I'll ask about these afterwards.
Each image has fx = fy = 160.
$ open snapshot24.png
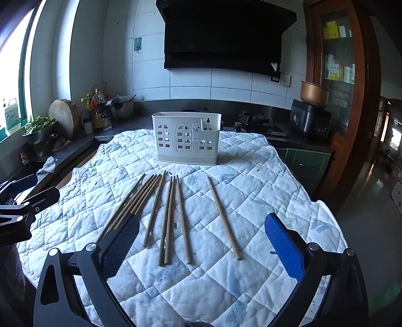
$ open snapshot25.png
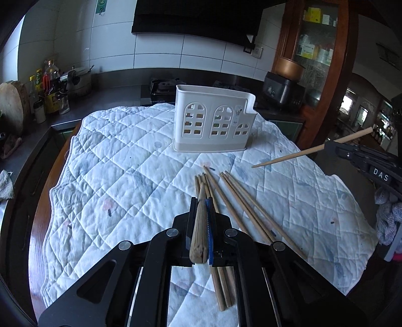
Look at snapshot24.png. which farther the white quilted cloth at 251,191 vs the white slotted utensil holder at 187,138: white slotted utensil holder
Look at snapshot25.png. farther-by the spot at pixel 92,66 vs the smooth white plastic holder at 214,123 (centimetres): 33.4
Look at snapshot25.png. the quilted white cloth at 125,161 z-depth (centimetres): 30.8
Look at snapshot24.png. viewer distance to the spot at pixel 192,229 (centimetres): 26.9
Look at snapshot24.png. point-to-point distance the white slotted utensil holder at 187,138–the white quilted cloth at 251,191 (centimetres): 22.2
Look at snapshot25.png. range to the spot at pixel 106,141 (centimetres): 34.7
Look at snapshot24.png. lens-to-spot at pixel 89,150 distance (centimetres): 74.6
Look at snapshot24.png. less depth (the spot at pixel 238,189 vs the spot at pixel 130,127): spot at pixel 238,189
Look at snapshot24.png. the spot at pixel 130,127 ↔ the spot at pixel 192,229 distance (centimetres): 84.8
